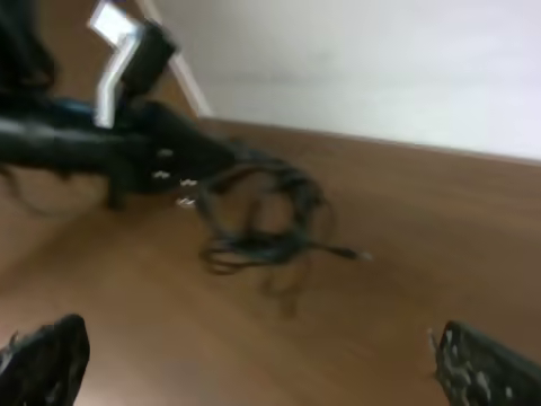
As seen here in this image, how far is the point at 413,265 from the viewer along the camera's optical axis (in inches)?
18.72

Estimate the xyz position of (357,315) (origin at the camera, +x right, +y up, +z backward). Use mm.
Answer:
(107, -137, -449)

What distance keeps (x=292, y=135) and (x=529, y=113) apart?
17.76 inches

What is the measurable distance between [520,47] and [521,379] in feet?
1.737

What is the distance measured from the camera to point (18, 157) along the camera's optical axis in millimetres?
251

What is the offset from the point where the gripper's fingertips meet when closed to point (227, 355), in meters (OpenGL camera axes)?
(-0.055, -0.161, -0.374)

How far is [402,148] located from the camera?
2.182 ft

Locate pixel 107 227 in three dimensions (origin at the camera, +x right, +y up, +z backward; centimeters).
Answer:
(-36.4, -5.4, -81.4)

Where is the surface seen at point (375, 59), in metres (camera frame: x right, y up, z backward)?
(0.175, 0.239, -0.607)

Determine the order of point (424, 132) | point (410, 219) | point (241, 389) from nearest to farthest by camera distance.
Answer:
1. point (241, 389)
2. point (410, 219)
3. point (424, 132)

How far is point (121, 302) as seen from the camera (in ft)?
2.009

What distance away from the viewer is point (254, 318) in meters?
0.498

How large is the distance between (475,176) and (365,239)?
0.196 metres

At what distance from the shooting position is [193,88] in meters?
1.045

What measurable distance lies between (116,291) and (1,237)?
38.5cm

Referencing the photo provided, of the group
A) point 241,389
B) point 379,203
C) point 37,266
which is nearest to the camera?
point 241,389

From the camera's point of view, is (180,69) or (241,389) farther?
(180,69)

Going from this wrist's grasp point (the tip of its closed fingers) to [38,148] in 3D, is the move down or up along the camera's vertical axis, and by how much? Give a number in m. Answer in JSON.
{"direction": "up", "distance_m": 0.073}

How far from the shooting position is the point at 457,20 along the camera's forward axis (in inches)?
19.24

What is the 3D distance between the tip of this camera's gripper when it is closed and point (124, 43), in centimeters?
22.0

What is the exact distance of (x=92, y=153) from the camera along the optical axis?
0.258m

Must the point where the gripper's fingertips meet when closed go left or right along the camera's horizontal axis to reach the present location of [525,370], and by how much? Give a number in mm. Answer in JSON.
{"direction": "right", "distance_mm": 48}

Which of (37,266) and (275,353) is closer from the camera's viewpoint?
(275,353)

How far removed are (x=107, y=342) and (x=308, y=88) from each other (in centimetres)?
58.8

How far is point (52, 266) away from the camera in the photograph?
2.519 feet

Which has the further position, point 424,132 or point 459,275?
point 424,132

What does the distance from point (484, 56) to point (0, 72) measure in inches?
21.47
